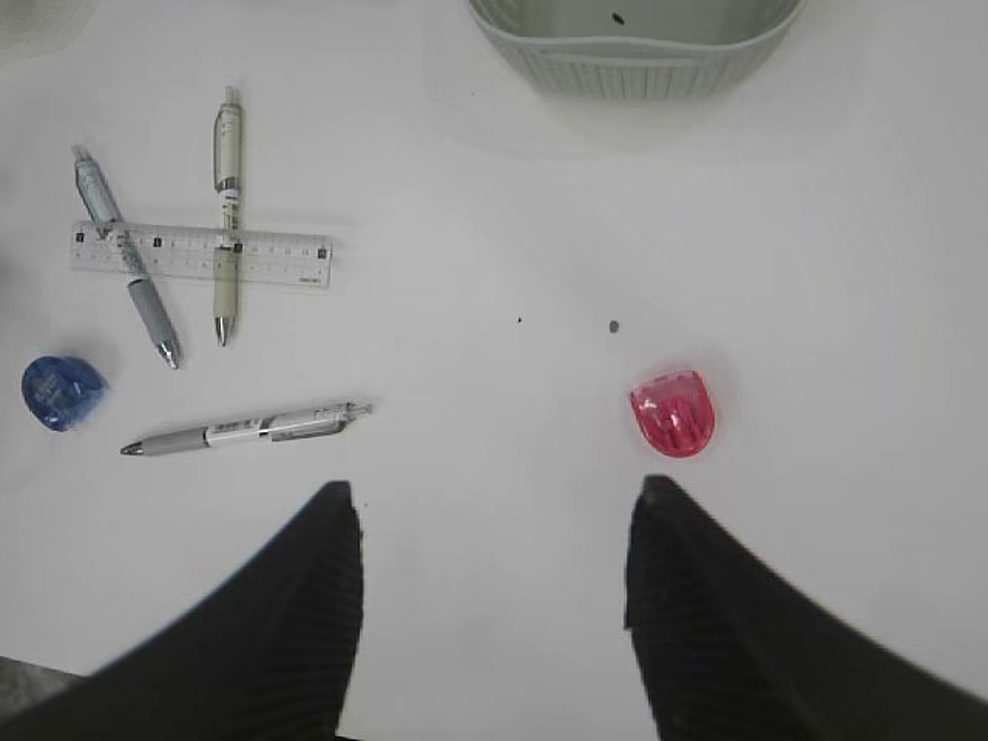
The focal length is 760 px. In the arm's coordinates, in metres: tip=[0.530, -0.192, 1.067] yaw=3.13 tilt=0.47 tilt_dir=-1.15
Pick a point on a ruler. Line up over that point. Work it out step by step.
Ruler: pixel (173, 250)
Where the gripper would land: (591, 384)
Offset right in the image ~ -0.240 m
Offset up in the image ~ 0.076 m
Image right, in the arm's axes = (cos(yaw), sin(yaw)) = (cos(3.13), sin(3.13)) = (-1.000, 0.012)
Image up, in the arm's axes = (-sin(yaw), cos(yaw)) = (-0.012, -1.000)
Move = offset right * image right + offset up * image up = -0.240 * (-1.000, 0.012) + 0.076 * (-0.012, -1.000) = (0.239, -0.079) m
New position = tip + move = (0.530, -0.192) + (0.239, -0.079) = (0.769, -0.271) m
Distance to move = sqrt(0.239**2 + (-0.079)**2) = 0.252 m
Already lined up (within 0.02 m)? 0.252 >= 0.02, so no
